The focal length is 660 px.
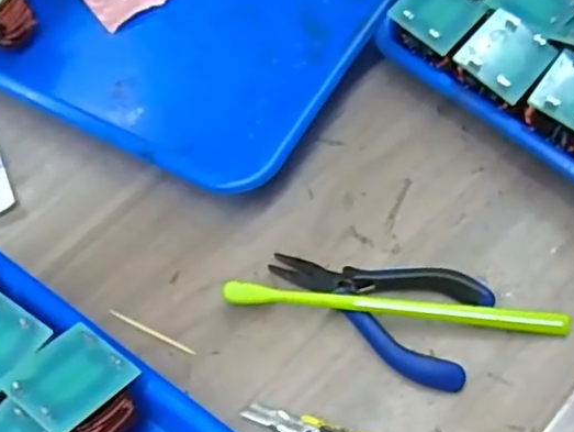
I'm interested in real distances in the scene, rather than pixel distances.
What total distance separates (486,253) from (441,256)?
26mm

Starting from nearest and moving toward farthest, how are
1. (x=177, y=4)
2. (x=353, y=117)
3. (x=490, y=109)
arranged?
(x=490, y=109) < (x=353, y=117) < (x=177, y=4)

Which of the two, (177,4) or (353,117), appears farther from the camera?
(177,4)

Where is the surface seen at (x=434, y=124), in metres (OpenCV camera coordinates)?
(0.097, -0.058, 0.432)

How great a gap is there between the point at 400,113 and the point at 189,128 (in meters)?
0.138

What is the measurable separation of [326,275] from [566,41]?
193 mm

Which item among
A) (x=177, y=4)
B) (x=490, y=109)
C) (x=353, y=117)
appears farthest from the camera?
(x=177, y=4)

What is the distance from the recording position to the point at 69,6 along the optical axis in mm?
536

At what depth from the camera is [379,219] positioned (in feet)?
1.312

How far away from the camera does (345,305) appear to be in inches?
14.00

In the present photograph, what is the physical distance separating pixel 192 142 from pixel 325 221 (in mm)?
104

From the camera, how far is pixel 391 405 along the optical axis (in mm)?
337

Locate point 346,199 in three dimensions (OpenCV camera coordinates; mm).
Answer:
(38, -9, 411)

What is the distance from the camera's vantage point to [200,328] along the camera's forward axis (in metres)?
0.381

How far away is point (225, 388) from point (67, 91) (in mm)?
242

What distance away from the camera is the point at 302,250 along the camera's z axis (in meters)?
0.394

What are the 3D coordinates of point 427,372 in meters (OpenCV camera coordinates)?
(0.075, 0.083, 0.337)

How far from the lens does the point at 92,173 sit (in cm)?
45.9

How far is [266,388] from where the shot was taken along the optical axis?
14.06 inches

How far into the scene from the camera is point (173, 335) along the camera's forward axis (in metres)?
0.382

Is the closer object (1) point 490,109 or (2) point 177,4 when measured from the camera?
(1) point 490,109

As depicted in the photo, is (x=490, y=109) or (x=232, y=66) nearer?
(x=490, y=109)

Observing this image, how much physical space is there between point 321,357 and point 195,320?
0.076 metres
